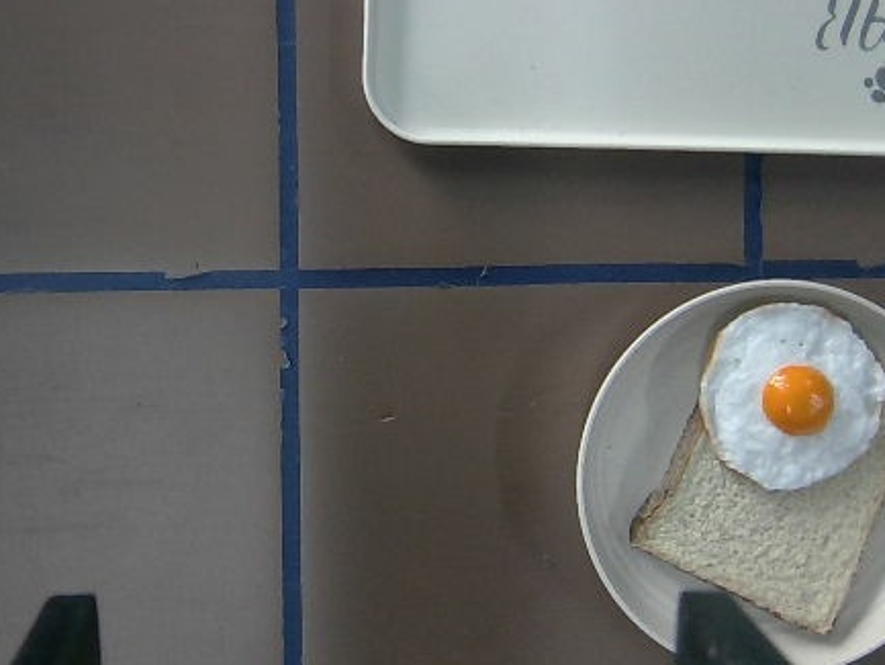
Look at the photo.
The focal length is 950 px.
Relative to my fingertips, how far to the side is the bread near (x=783, y=551) (meters)? Round it. right 0.23 m
Relative to my fingertips, how far to the side is the plate near (x=642, y=402) (meters)? Round it. right 0.16 m
How far must I push the gripper forward so the fingertips line up with the plate near (x=642, y=402) (meters)? Round it. 0.32 m
Give the along-axis distance from the fingertip plane to the bread near (x=783, y=551). (in meters) Round it. 0.31 m
